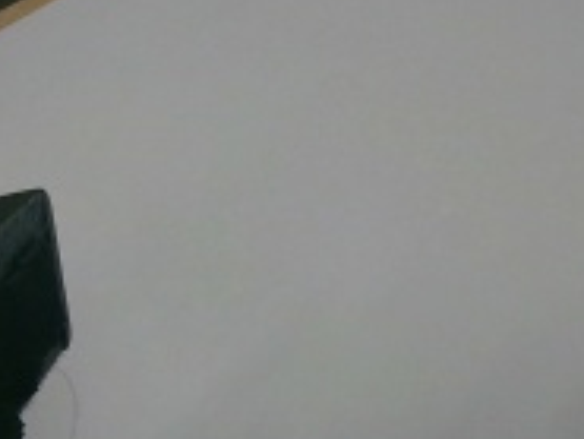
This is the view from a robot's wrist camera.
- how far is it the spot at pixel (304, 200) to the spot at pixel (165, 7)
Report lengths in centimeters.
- ~20.2 cm.
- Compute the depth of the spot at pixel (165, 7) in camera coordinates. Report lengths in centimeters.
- ~38.2 cm.
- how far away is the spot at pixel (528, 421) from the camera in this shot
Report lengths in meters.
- ~0.149 m.
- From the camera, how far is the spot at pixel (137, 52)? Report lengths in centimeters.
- ~34.8 cm.
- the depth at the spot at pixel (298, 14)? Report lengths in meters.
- ~0.336 m.
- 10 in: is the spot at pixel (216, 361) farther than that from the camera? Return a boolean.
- False
